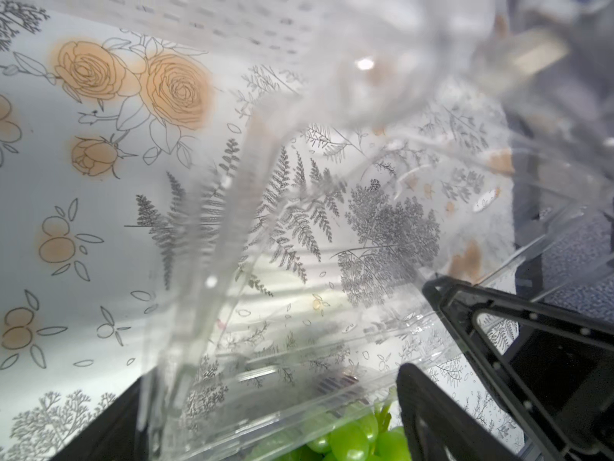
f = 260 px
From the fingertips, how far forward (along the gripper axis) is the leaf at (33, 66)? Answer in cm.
The leaf at (33, 66) lies ahead of the gripper tips, along the gripper axis, by 7.2 cm.
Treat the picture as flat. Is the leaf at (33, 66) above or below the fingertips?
The leaf at (33, 66) appears above the fingertips in the picture.
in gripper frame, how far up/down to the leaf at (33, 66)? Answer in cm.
The up/down offset of the leaf at (33, 66) from the tool axis, in the end effector's frame, is 9.7 cm up.
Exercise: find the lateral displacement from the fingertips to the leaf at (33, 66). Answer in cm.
Compared with the fingertips, the leaf at (33, 66) sits off to the side by 11.0 cm left.
